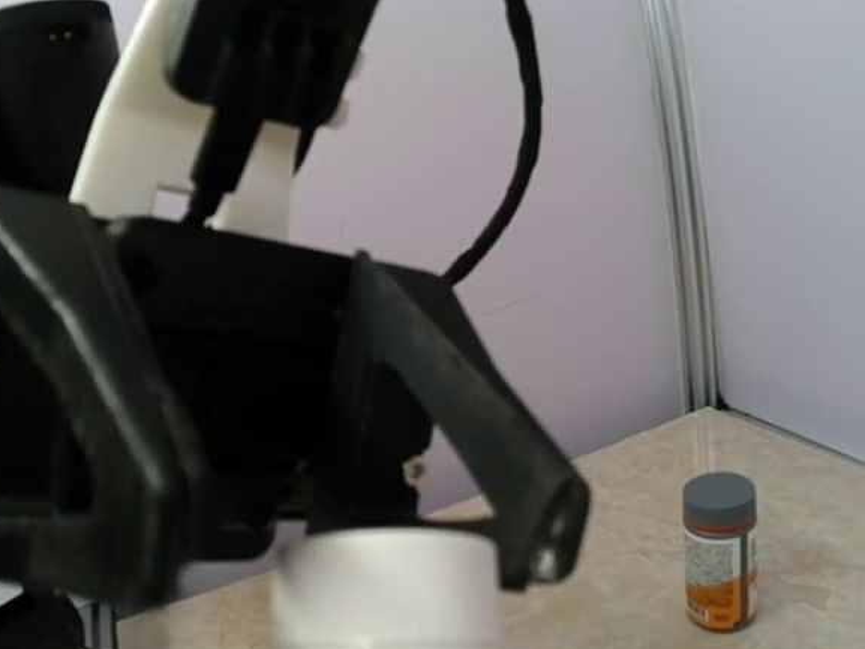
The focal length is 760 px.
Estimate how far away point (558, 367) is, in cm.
85.9
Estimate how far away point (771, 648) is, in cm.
48.4
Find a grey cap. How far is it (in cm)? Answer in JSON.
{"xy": [720, 499], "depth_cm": 49.0}
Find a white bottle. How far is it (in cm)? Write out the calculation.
Position in the image: (387, 612)
Opposite edges: (276, 623), (499, 623)
Span in the image = 499 − 276 = 223 px
True span ≈ 2.5 cm
Distance = focal length × true span ÷ span in the image = 760 × 2.5 ÷ 223 = 8.5 cm
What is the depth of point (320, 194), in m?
0.720
